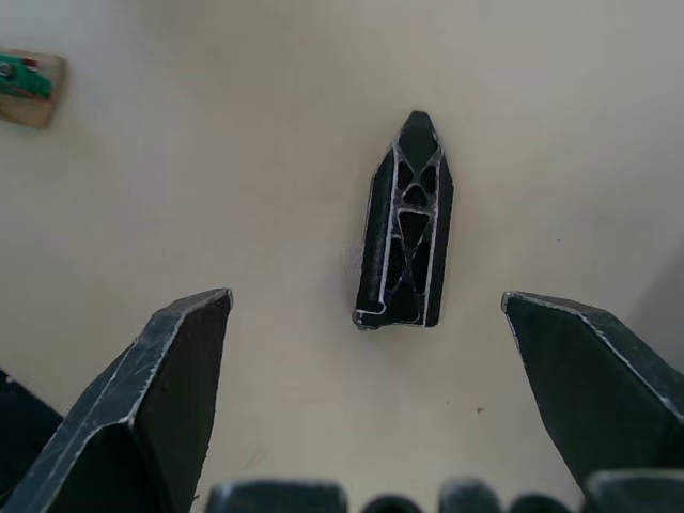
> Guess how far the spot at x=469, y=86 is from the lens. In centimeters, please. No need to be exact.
15 cm
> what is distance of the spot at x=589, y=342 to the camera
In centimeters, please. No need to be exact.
7 cm
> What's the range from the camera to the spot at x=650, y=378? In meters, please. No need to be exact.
0.06 m
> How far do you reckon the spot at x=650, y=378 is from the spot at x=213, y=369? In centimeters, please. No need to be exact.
8 cm
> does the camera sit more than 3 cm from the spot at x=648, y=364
yes
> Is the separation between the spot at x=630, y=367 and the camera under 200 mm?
yes
